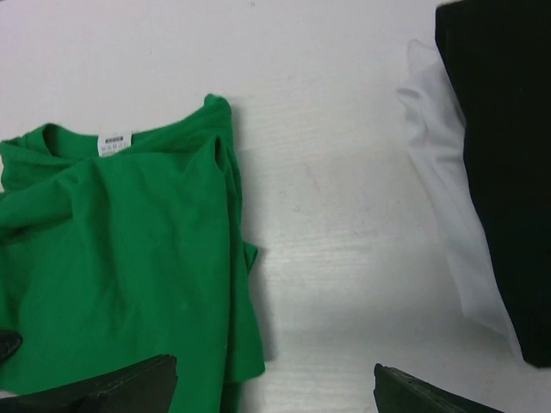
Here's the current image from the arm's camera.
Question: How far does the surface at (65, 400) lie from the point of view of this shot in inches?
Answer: 2.8 in

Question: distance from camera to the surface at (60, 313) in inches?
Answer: 10.4 in

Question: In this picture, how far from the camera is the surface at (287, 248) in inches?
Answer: 9.0 in

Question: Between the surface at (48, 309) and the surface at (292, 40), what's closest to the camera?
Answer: the surface at (292, 40)

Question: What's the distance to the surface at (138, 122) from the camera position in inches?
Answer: 9.6 in

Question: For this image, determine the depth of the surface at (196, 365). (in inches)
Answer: 9.1 in

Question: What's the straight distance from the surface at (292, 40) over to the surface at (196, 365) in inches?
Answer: 8.8 in

